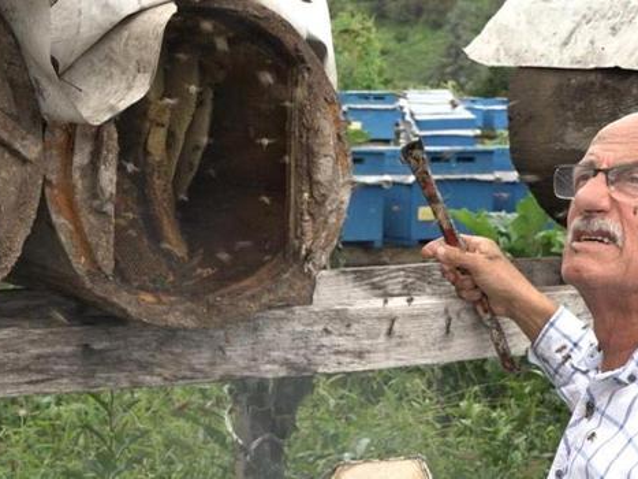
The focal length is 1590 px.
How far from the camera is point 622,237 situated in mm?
2678

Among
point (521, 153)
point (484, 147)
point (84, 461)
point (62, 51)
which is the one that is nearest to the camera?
point (62, 51)

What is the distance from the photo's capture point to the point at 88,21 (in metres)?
2.88

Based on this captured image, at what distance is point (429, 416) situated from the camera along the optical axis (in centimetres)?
604

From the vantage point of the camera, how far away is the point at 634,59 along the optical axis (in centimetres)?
397

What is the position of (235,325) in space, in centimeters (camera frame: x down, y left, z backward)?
(19, 18, -350)

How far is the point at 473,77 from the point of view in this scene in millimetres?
16668

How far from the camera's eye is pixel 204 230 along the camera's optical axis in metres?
3.65

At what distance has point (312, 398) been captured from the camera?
6027mm

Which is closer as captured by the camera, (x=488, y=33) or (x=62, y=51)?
(x=62, y=51)

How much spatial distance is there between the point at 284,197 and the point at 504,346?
68 centimetres

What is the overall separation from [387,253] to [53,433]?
4.11 meters

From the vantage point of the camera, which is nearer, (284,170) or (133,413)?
(284,170)

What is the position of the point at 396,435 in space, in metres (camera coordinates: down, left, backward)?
(0.70, -0.28, -5.65)

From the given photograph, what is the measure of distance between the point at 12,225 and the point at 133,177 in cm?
51

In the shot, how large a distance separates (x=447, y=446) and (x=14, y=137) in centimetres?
315

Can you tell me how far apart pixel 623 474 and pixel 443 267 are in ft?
4.35

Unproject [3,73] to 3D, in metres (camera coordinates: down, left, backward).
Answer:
(-0.31, 0.60, -3.01)

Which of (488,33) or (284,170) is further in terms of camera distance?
(488,33)

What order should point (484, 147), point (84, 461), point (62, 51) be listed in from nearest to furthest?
point (62, 51) < point (84, 461) < point (484, 147)

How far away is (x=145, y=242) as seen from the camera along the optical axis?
347 cm

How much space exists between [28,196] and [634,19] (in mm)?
1722

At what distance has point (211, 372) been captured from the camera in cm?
348
